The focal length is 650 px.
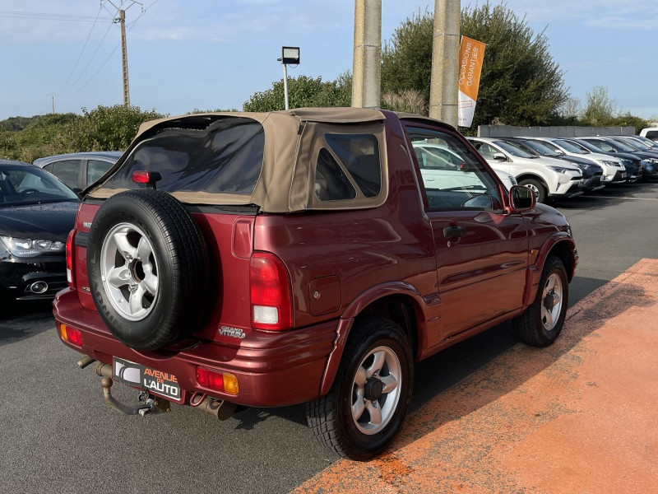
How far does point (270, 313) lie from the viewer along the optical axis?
292cm

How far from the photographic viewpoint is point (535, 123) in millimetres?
38000

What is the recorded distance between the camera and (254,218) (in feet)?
9.64

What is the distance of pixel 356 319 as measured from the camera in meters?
3.35

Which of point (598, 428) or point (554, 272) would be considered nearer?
point (598, 428)

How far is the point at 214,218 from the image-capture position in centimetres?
306

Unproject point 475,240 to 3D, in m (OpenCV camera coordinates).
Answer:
(0.94, -0.04, 4.15)

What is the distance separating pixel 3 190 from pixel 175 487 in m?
4.94

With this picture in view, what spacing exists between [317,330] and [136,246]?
97 cm

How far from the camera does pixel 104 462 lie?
3.44 meters

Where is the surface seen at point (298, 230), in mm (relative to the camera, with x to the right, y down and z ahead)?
(-142, -74, 2990)

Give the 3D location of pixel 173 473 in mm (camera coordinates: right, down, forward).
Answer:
(-797, 1158, 3326)

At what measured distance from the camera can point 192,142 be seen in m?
3.55

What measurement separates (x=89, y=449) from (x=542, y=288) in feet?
11.3

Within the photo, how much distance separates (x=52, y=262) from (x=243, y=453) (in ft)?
11.1

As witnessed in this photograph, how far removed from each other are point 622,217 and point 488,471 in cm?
1246

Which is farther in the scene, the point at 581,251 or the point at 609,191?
the point at 609,191

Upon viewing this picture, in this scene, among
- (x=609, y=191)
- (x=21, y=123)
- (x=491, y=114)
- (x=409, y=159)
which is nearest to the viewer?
(x=409, y=159)

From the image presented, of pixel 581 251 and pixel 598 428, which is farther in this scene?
pixel 581 251

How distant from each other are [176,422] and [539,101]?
36.5 meters

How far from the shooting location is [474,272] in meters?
4.16

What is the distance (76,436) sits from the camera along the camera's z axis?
3.74m

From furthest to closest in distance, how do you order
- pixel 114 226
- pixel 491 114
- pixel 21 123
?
1. pixel 21 123
2. pixel 491 114
3. pixel 114 226
